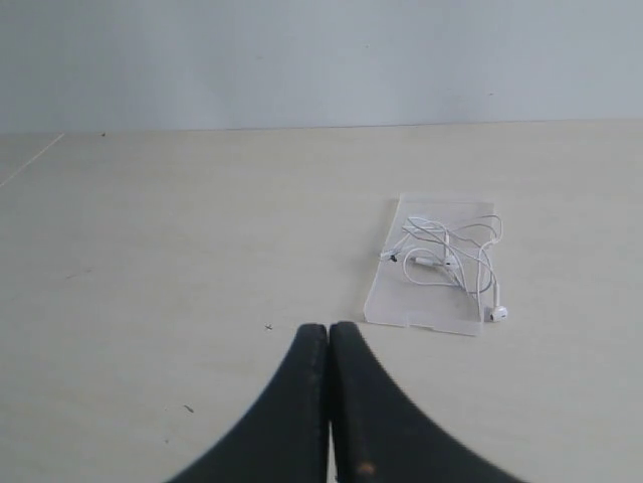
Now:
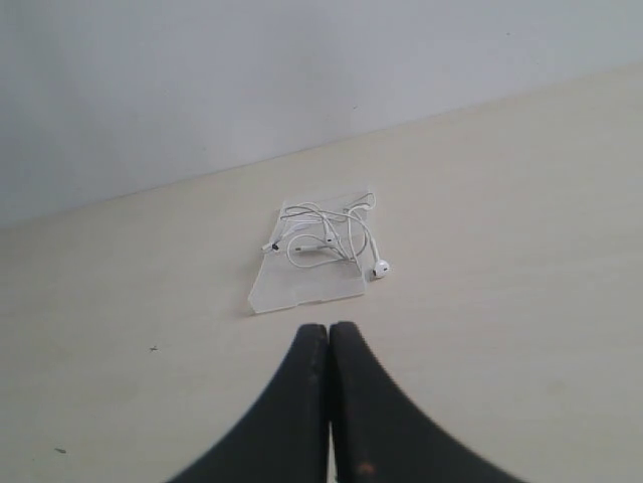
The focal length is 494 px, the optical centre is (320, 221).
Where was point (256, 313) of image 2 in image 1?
[367, 321]
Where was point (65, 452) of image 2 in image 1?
[193, 411]
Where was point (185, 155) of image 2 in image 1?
[302, 107]
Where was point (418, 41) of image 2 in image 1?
[585, 45]
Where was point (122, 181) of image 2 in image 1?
[236, 118]
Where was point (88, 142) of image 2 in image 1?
[211, 76]
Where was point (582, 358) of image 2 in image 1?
out of view
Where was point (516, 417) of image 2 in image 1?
out of view
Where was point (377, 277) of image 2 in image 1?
[493, 321]
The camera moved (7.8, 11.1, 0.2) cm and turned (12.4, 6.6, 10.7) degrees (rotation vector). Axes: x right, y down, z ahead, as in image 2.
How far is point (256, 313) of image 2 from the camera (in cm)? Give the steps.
In image 1: (367, 321)
Lens distortion: small
With the camera's turn undone = (367, 321) rotated by (-12.4, -6.6, -10.7) degrees = (341, 432)
Parallax in y = 432 - 313 = 119 px
Pixels from centre = 432 - 221 = 211 px
Depth = (focal length * move down - pixels from centre * move ahead) / parallax = (494 * 11.1 - 211 * 0.2) / 119 = (5483.4 - 42.2) / 119 = 5441.2 / 119 = 45.7 cm
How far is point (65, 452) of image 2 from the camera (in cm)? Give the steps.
In image 1: (193, 411)
Lens distortion: small
With the camera's turn undone = (193, 411) rotated by (-12.4, -6.6, -10.7) degrees = (165, 588)
Parallax in y = 588 - 452 = 136 px
Pixels from centre = 588 - 221 = 367 px
Depth = (focal length * move down - pixels from centre * move ahead) / parallax = (494 * 11.1 - 367 * 0.2) / 136 = (5483.4 - 73.4) / 136 = 5410 / 136 = 39.8 cm
